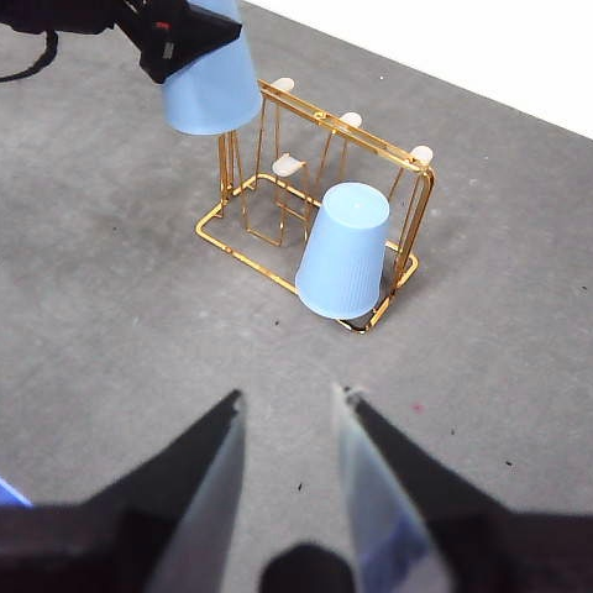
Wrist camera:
Query: how far forward must the claw go to be level with the rack at (328, 124)
(Unit: cm) A rough figure will do.
Result: about 38 cm
Query: Relative to the gripper's current aim, how far over and up or down is the rack at (328, 124) in cm? A rough figure will do.
Result: right 2 cm / up 4 cm
